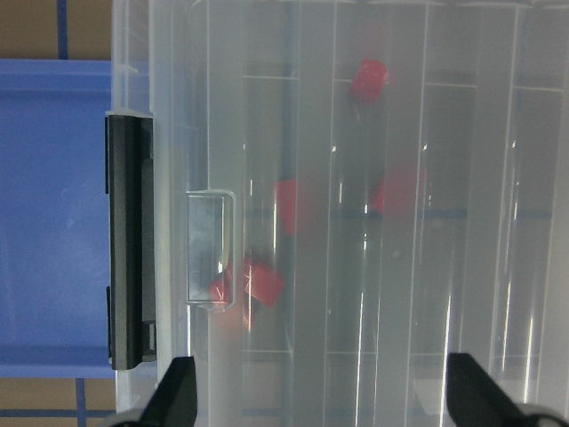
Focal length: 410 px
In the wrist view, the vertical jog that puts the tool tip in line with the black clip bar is 26 mm up.
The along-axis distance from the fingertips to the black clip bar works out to 122 mm.
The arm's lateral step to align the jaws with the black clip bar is 120 mm left.
